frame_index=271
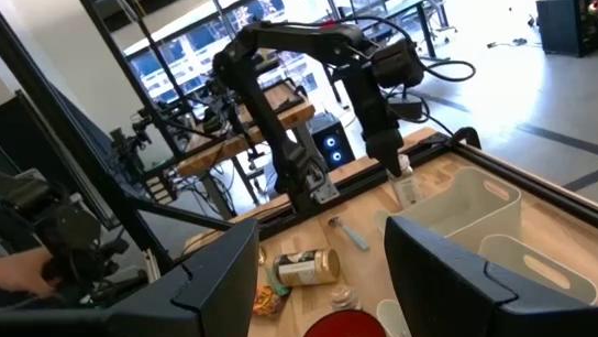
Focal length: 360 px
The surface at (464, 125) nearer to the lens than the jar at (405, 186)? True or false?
False
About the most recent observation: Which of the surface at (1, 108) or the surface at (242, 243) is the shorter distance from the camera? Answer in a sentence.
The surface at (242, 243) is closer to the camera.
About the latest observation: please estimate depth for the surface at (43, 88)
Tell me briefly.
0.66 m from the camera.
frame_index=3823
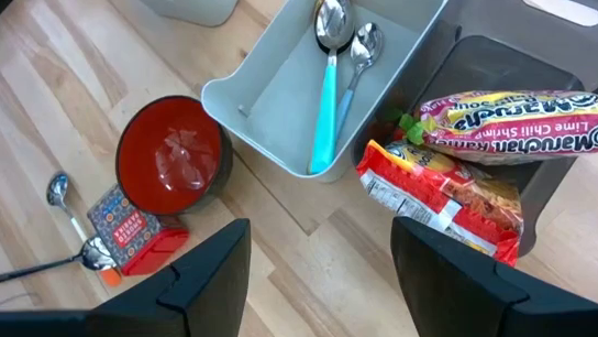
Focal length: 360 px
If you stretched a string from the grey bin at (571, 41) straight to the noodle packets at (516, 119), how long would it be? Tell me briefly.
approx 0.14 m
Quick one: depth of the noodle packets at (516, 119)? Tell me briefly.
0.23 m, roughly.
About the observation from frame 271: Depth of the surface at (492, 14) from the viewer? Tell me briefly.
4.18 m, roughly.
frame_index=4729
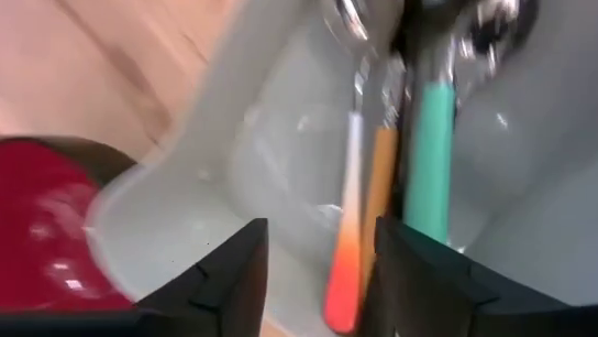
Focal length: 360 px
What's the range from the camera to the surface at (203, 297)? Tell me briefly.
0.06 m.
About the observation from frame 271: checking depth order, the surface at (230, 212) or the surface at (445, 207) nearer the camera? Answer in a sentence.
The closer one is the surface at (445, 207).
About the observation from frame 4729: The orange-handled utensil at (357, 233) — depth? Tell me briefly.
Close to 0.15 m.
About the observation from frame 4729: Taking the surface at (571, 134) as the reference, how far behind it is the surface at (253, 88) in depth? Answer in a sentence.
It's 0.04 m deeper.
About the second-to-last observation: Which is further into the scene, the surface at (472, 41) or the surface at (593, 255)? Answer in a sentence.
The surface at (472, 41) is deeper.
